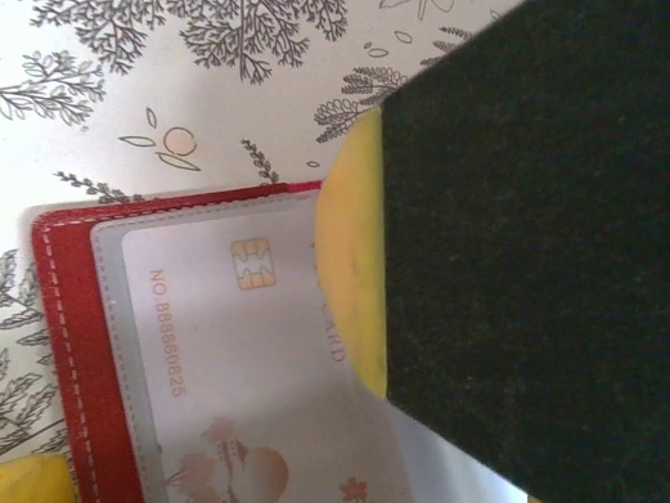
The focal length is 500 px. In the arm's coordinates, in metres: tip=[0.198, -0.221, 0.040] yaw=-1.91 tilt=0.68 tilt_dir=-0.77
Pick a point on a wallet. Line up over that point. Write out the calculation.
Wallet: pixel (242, 470)
Where the gripper would land: (289, 455)
Gap right in the picture: about -0.011 m
Gap up in the picture: about -0.003 m
Picture right, in the arm's axes = (cos(yaw), sin(yaw)) = (cos(-1.91), sin(-1.91)) = (-0.333, -0.943)
Picture up, in the arm's axes = (-sin(yaw), cos(yaw)) = (0.943, -0.333)
Move = gap right * picture right + gap up * picture up = -0.011 * (-0.333, -0.943) + (-0.003) * (0.943, -0.333) = (0.001, 0.011) m
New position = tip + move = (0.198, -0.221) + (0.001, 0.011) = (0.199, -0.210) m
Length of the move = sqrt(0.001^2 + 0.011^2) = 0.011 m
Lined up before the move (within 0.02 m)? 0.011 < 0.02, so yes
